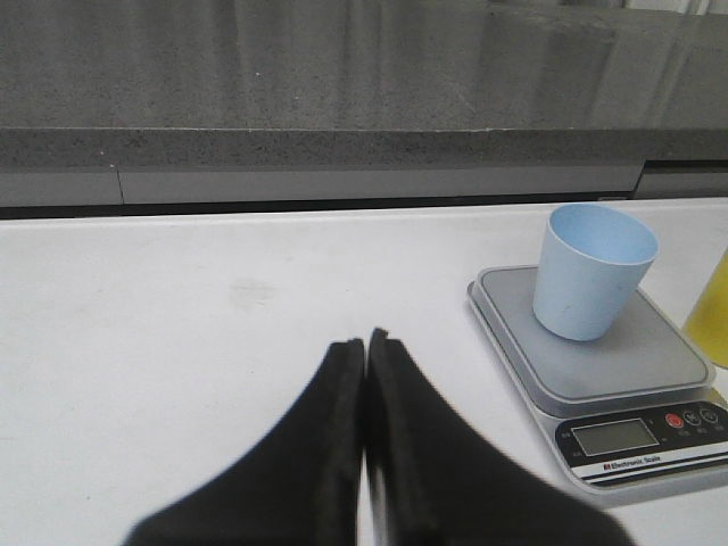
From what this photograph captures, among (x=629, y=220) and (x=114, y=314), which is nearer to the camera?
(x=629, y=220)

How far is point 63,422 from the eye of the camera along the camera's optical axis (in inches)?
14.60

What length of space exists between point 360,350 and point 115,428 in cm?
31.6

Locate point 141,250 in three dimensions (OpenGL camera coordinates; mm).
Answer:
(-210, -3, -527)

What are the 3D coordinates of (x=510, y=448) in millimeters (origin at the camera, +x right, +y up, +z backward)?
(98, -136, -380)

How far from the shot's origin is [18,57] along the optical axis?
0.639 meters

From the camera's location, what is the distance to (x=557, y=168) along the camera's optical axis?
2.125ft

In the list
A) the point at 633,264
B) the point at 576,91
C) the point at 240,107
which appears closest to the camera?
the point at 633,264

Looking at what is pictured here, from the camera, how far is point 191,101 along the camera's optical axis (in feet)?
1.892

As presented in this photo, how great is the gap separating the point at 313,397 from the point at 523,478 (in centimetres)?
3.9

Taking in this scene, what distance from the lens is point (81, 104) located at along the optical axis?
1.803 ft

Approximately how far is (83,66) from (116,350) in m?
0.373

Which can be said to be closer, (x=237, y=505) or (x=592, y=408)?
(x=237, y=505)

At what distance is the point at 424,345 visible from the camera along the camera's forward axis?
455 millimetres

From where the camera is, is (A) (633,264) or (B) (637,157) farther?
(B) (637,157)

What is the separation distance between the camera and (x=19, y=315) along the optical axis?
44.6 cm

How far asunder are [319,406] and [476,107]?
0.586 meters

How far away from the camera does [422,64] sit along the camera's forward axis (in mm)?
744

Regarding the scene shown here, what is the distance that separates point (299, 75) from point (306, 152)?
0.157m

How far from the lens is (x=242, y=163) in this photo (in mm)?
551

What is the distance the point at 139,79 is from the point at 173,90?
4.9 cm

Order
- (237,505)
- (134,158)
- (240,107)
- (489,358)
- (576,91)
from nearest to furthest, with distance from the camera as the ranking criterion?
(237,505) → (489,358) → (134,158) → (240,107) → (576,91)

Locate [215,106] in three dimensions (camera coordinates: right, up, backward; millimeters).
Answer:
(-153, 145, -573)
